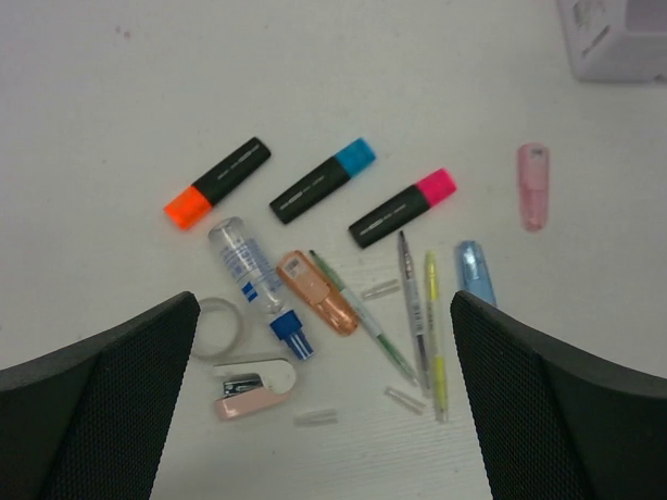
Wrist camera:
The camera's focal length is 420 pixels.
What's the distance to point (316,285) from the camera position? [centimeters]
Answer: Relative to the camera, point (316,285) sits at a depth of 35.4 cm.
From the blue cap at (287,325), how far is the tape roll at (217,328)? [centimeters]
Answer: The real-world distance between the blue cap at (287,325) and the tape roll at (217,328) is approximately 6.0 cm.
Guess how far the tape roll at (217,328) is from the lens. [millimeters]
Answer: The range from the camera to the tape roll at (217,328) is 347 mm.
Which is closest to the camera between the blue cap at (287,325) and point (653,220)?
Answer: In the depth comparison of the blue cap at (287,325) and point (653,220), the closer one is the blue cap at (287,325).
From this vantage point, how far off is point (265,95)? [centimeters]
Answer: The camera sees point (265,95) at a depth of 40.7 cm.
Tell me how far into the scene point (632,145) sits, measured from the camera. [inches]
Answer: Measured from the camera, point (632,145) is 16.8 in away.
